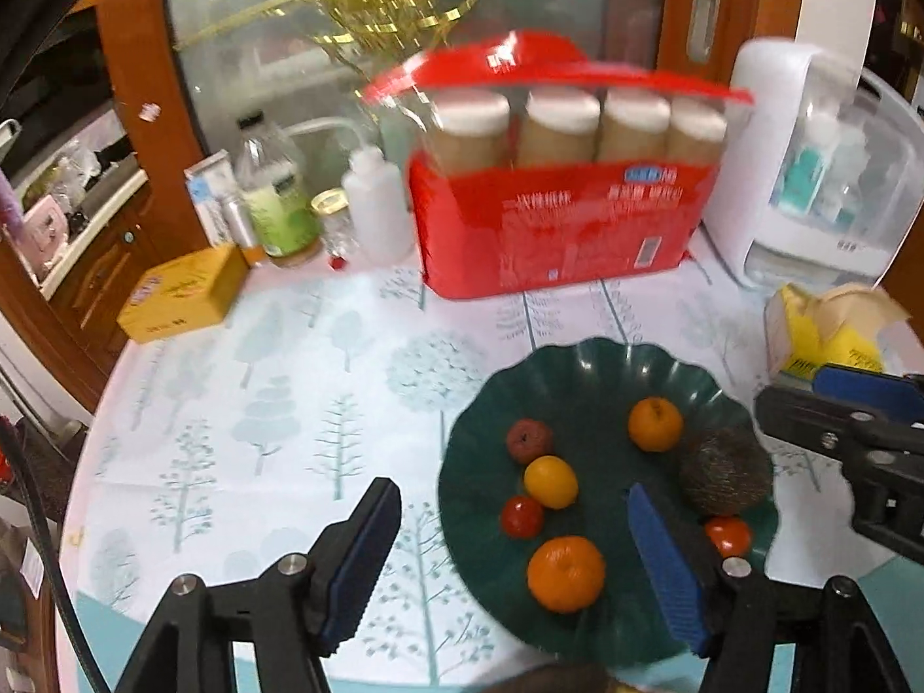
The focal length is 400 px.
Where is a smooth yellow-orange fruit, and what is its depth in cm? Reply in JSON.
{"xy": [550, 481], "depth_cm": 24.5}
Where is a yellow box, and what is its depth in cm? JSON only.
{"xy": [190, 292], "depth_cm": 34.1}
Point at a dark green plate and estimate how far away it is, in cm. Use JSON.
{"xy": [583, 389], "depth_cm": 31.0}
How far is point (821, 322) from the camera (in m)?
0.28
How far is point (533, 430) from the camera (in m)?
0.27
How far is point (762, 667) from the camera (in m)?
0.04
